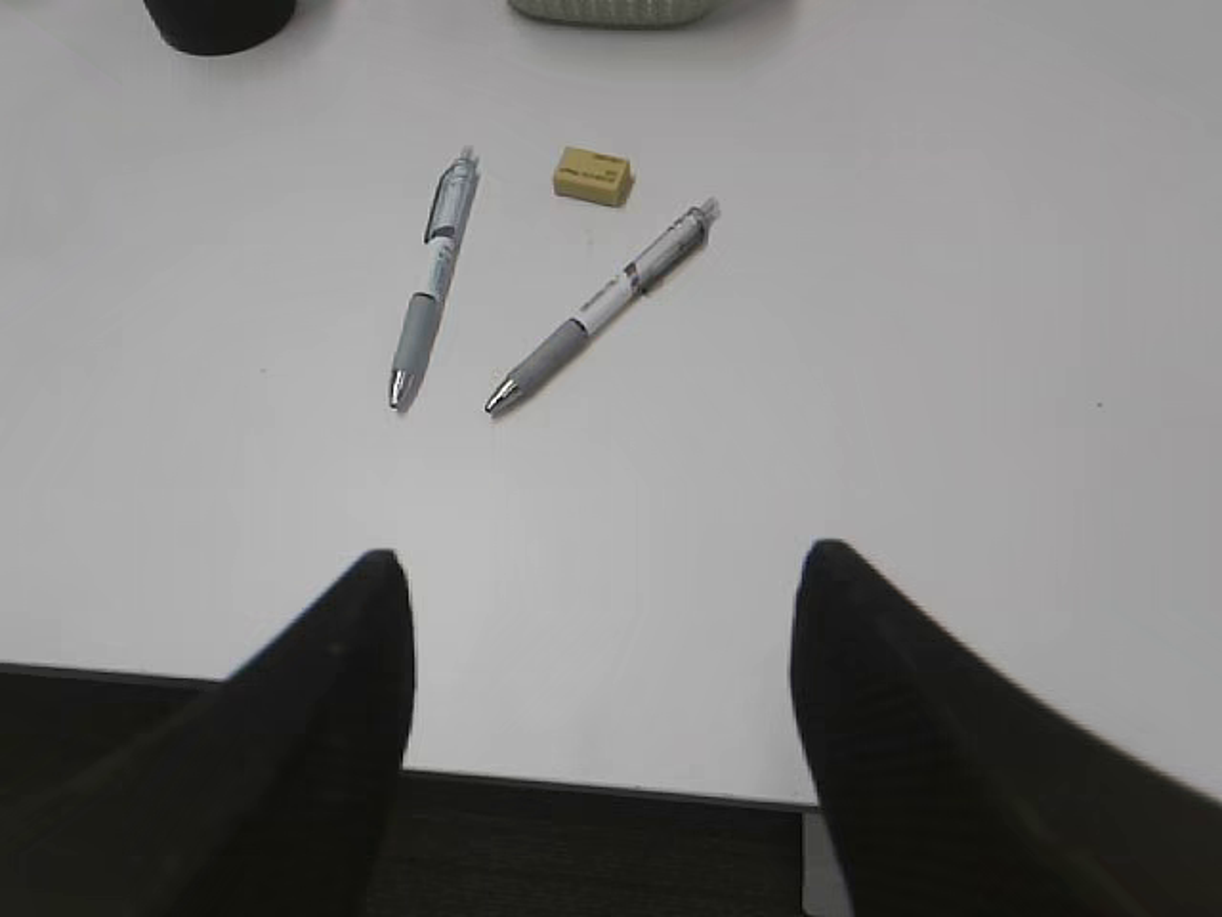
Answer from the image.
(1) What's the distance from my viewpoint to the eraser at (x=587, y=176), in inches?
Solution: Around 17.1 in
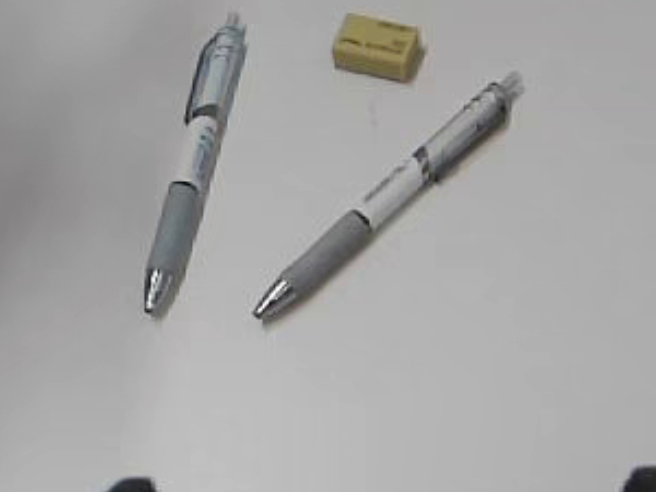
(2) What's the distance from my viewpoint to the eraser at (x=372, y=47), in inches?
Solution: Around 17.1 in
